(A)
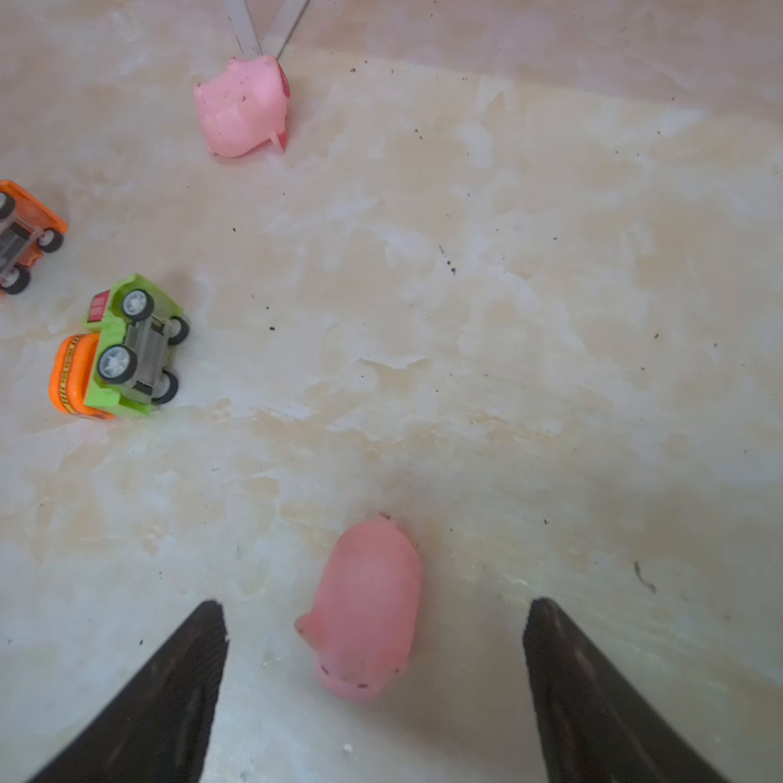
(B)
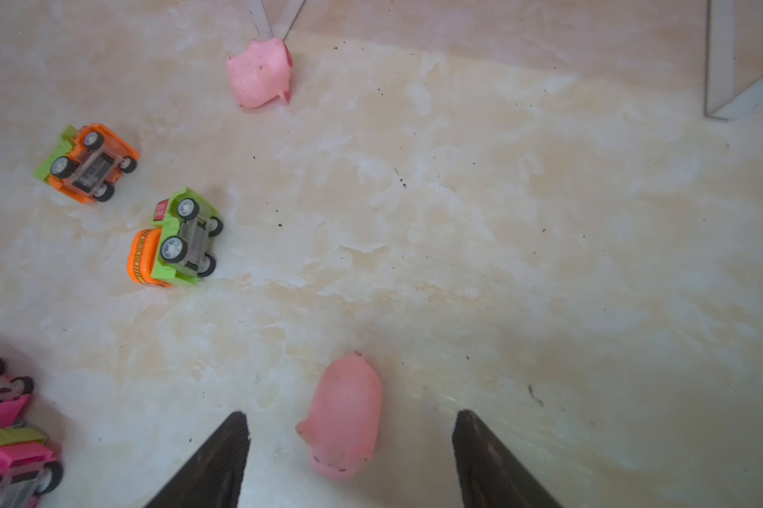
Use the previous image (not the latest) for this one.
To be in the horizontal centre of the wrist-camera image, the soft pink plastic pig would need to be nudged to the right.
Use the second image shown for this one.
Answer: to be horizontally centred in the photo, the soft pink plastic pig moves right.
